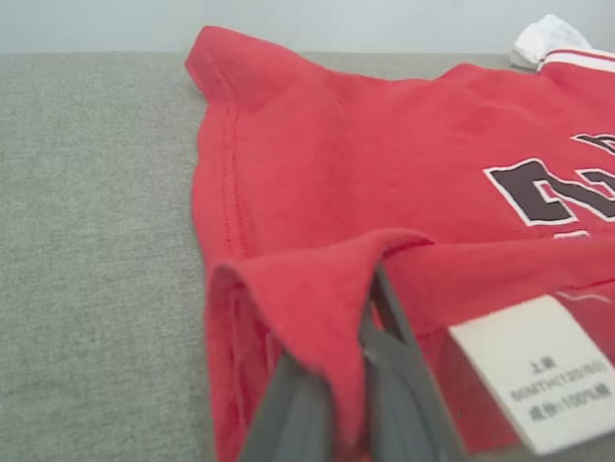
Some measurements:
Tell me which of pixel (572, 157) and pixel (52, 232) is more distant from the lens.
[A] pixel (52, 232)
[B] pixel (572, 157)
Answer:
[B] pixel (572, 157)
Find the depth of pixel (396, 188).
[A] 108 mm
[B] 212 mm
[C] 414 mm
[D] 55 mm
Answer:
[B] 212 mm
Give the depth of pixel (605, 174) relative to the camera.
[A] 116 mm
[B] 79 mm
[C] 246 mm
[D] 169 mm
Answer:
[C] 246 mm
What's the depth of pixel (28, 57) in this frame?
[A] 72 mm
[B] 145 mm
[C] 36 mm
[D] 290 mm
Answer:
[D] 290 mm
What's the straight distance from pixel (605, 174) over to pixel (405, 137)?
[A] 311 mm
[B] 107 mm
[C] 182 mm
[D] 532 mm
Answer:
[B] 107 mm
